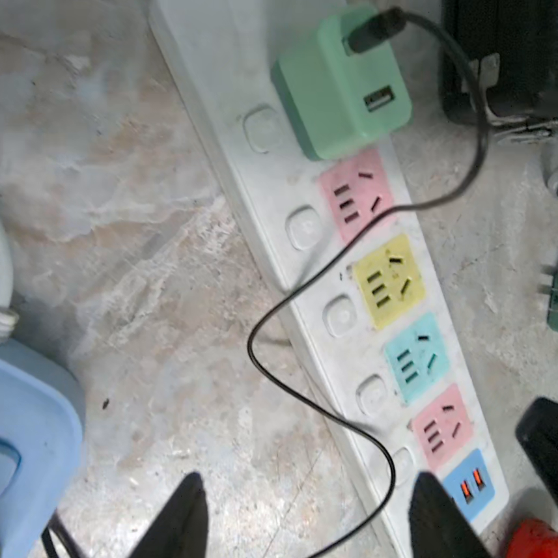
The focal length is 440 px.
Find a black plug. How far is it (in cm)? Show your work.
Location: (388, 22)
Endpoints: (347, 48), (403, 14)
Span in the image = √((403 - 347)² + (48 - 14)²) = 66 px
Actual span ≈ 1.9 cm
Depth = focal length × actual span / span in the image = 440 × 1.9 / 66 = 12.7 cm
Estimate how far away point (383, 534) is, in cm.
23.2
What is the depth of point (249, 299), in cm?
21.2
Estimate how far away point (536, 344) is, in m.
0.305
